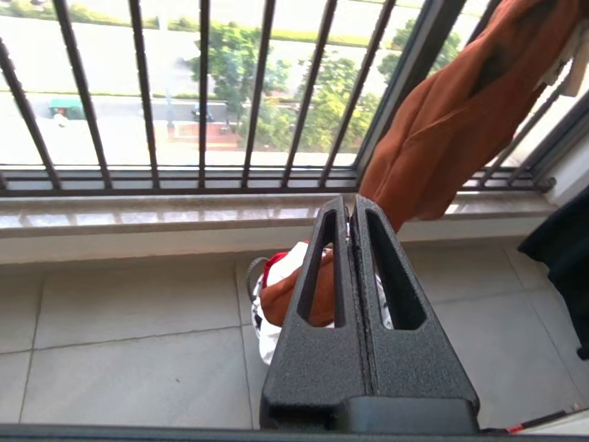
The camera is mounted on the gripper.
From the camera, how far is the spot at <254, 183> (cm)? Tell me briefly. Roughly 112 centimeters from the viewpoint.
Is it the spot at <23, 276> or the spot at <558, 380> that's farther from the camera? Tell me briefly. The spot at <558, 380>.
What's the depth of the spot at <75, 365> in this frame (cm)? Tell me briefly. Somewhere near 102 centimeters.
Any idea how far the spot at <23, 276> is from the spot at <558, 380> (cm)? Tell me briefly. About 170 centimeters.
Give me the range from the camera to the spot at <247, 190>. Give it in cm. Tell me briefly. 112 centimeters or so.
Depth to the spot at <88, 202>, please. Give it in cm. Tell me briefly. It's roughly 106 centimeters from the lens.
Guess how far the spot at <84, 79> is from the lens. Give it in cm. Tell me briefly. I'd say 87 centimeters.
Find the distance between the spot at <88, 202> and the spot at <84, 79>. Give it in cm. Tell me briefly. I get 33 centimeters.
